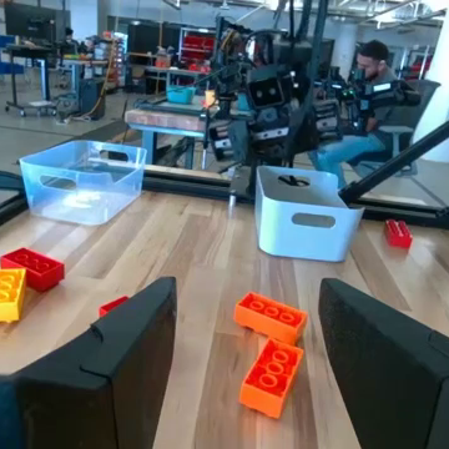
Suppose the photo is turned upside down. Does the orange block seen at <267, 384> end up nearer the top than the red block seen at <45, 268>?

Yes

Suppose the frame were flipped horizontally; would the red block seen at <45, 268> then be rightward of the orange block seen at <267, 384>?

Yes

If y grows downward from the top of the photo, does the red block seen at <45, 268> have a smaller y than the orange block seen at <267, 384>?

Yes

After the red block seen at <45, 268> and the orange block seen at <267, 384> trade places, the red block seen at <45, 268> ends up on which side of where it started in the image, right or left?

Right

